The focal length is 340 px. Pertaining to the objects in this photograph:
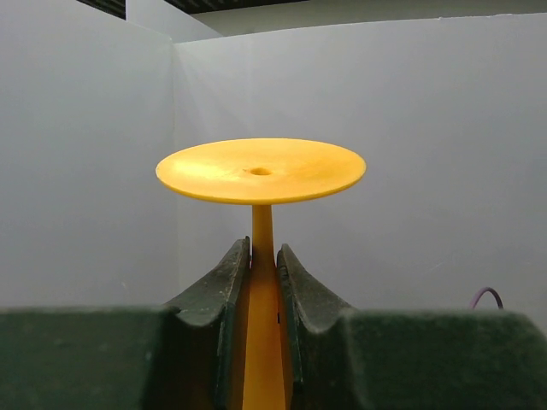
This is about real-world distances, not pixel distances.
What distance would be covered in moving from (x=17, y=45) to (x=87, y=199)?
30.2cm

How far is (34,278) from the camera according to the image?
623 millimetres

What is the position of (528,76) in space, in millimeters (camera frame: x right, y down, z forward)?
(509, -255, 645)

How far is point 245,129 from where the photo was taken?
85.2 centimetres

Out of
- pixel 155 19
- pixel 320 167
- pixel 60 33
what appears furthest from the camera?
pixel 155 19

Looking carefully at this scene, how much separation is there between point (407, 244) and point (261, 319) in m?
0.734

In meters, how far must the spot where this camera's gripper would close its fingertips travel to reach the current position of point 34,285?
0.657

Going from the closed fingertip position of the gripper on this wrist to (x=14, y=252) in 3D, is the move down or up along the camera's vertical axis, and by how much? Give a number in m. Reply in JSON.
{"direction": "down", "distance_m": 0.061}

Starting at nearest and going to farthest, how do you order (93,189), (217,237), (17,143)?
(17,143)
(93,189)
(217,237)

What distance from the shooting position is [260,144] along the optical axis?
143mm

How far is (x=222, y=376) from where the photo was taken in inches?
2.47

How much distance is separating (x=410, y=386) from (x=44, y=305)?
2.565ft

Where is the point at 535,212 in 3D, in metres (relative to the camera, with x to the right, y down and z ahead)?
(0.557, 0.010, 0.687)

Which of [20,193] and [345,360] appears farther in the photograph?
[20,193]

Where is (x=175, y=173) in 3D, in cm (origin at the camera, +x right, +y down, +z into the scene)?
(-3.2, -1.2, 11.9)

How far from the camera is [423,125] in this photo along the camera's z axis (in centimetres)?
72.1

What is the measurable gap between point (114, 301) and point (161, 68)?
0.602 m

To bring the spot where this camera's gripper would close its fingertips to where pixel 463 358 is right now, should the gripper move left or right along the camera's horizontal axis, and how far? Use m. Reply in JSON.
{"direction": "right", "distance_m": 0.020}

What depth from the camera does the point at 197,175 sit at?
0.385 feet

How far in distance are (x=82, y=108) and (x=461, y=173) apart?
0.810 meters

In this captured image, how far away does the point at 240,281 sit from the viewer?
9.9cm

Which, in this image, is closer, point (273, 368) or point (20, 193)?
point (273, 368)

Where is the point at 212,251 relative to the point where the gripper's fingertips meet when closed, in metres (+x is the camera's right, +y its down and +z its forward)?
(-0.161, 0.113, 0.849)

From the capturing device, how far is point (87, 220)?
72.2 cm

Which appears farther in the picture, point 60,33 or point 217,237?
point 217,237

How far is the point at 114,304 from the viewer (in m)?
0.815

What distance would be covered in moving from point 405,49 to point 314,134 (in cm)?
25.9
